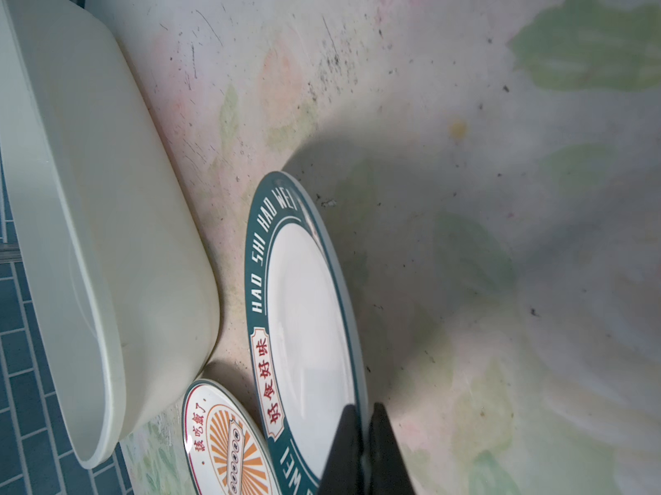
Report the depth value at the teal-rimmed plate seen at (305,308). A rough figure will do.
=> 6 in
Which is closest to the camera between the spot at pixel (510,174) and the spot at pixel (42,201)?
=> the spot at pixel (510,174)
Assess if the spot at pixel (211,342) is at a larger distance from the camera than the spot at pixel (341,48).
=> yep
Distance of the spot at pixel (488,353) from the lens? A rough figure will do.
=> 5 in
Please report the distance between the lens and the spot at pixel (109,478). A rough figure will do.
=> 26 in
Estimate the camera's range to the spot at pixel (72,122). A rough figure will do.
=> 9 in
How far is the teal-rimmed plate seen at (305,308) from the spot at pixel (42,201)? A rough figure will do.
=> 22 in
